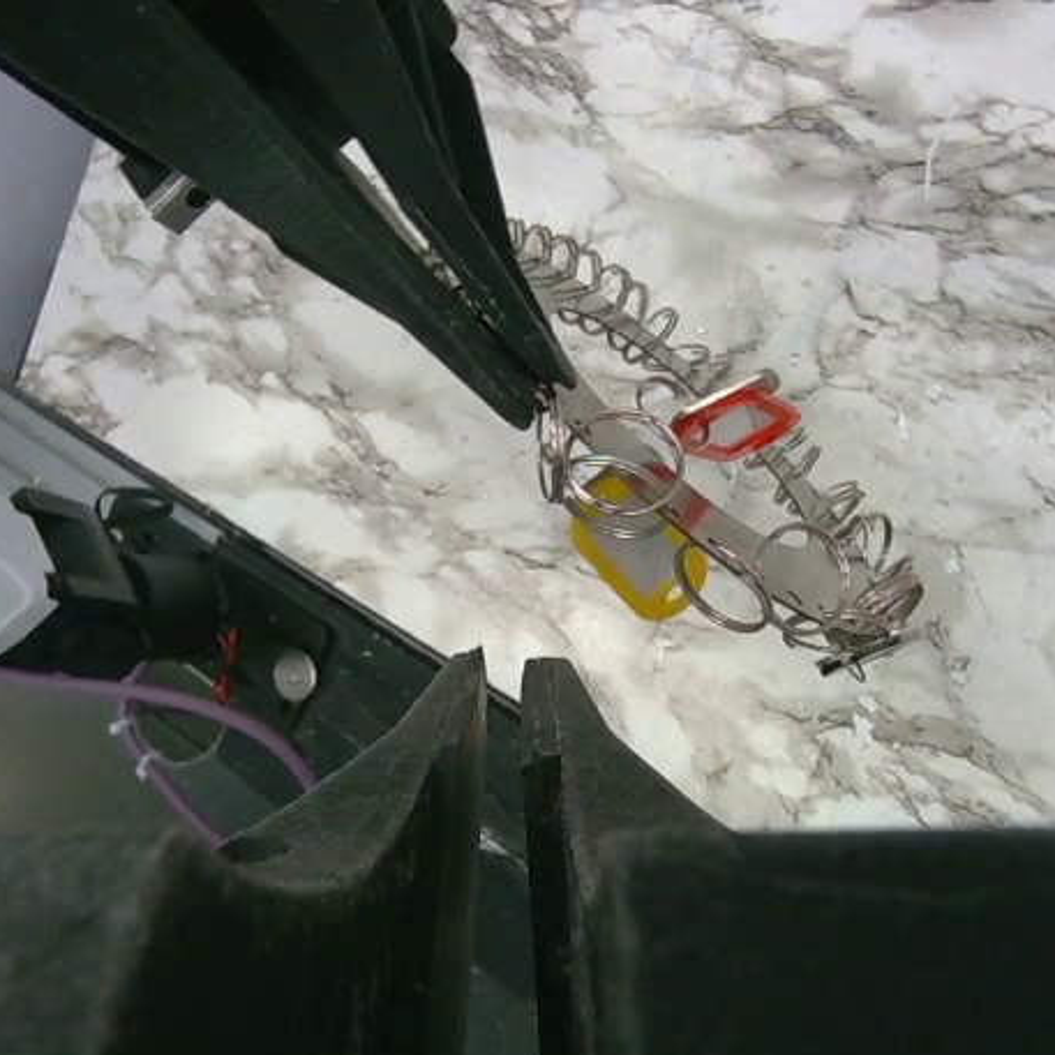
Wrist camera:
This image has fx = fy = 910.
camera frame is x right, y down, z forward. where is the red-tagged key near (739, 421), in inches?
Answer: (1.5, -1.1, 7.3)
